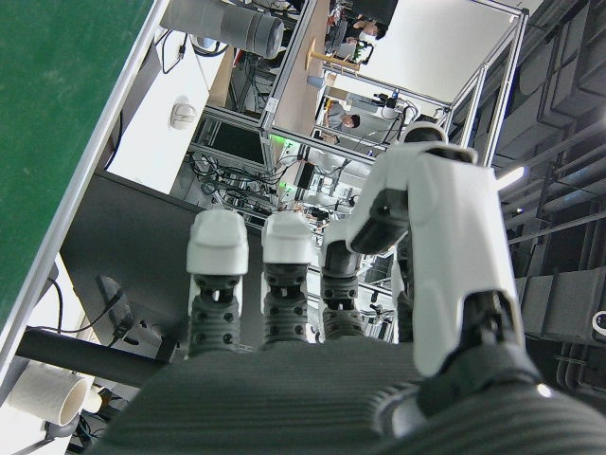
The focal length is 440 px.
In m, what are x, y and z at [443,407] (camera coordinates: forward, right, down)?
(0.089, 0.028, 0.036)

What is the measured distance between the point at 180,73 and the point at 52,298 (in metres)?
0.57

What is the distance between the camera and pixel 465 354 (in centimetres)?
9.3

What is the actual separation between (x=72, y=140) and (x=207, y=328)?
5.03 inches

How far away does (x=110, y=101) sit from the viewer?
0.788 feet

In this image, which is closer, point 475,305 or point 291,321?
point 475,305

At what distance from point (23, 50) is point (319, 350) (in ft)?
0.69

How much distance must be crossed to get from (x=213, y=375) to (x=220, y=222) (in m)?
0.06

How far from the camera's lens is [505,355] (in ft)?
0.29

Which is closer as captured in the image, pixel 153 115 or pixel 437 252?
pixel 437 252

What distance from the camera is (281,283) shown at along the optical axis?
20.0 centimetres

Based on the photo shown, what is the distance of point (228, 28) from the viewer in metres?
0.81

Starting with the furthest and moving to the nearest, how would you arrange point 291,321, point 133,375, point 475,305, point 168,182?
point 168,182
point 133,375
point 291,321
point 475,305

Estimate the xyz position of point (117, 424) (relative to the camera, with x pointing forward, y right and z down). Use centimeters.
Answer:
(12.1, -5.2, 5.4)

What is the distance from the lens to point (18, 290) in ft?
0.71

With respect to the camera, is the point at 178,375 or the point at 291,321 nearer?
the point at 178,375

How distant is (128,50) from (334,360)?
207mm

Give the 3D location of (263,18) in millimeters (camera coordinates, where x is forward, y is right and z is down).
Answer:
(800, -74, -387)

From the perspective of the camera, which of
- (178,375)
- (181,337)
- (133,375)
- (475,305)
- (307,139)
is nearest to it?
(475,305)

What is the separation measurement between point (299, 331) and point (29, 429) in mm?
904

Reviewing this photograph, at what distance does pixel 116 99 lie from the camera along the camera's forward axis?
0.25m

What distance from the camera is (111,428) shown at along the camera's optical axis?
0.12 meters

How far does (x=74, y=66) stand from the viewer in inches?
9.01
